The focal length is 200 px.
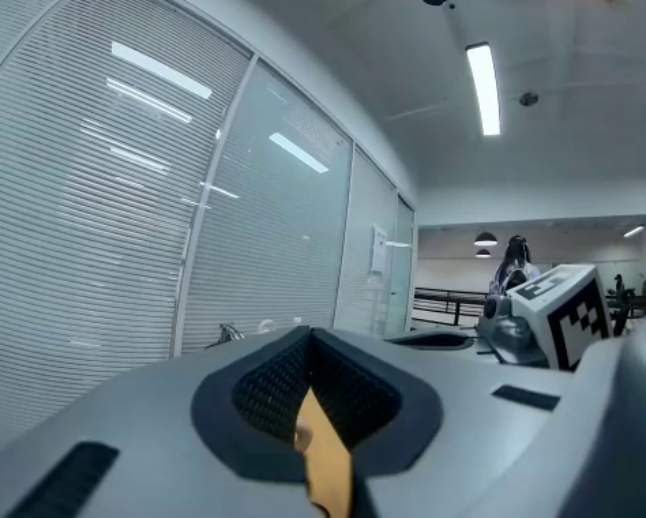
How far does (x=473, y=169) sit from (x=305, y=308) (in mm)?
3524

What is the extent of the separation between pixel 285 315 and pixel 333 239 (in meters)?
0.63

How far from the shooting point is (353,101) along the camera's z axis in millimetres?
1686

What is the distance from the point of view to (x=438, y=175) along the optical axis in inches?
125.34

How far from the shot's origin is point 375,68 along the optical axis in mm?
1832

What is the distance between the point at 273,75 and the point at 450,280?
6818 millimetres

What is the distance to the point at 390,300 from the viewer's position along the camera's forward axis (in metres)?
2.43

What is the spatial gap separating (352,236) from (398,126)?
2.22 m

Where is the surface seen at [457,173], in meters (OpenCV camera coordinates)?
(2.324, -1.382, 2.997)

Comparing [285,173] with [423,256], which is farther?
[423,256]

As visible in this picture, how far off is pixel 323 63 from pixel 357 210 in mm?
1363

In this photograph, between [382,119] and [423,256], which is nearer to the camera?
[382,119]

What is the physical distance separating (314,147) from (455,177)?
2.96 m

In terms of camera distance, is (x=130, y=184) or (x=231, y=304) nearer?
(x=130, y=184)

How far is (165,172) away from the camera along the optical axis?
2.086ft

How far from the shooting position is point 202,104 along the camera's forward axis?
0.68 meters

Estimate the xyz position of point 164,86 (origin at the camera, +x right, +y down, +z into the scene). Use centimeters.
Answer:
(-66.9, -70.9, 53.3)

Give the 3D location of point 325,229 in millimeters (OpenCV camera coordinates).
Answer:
(15, -202, 1410)

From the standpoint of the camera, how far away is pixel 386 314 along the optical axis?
2.36 meters

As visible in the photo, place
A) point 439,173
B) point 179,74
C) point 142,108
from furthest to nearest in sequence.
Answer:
point 439,173 > point 179,74 > point 142,108

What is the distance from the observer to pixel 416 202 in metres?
3.22

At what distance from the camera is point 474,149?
280.9 centimetres

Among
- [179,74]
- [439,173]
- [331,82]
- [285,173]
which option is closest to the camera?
[179,74]
